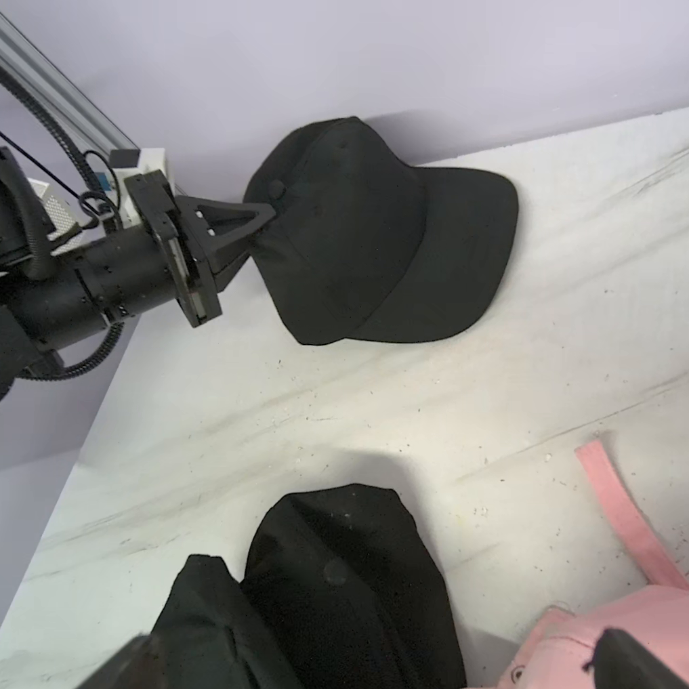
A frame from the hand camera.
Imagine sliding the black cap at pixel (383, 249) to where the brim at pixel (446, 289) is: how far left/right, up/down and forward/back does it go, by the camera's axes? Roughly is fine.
right 5 cm, down 3 cm and back 1 cm
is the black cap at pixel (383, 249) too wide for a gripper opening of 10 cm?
yes
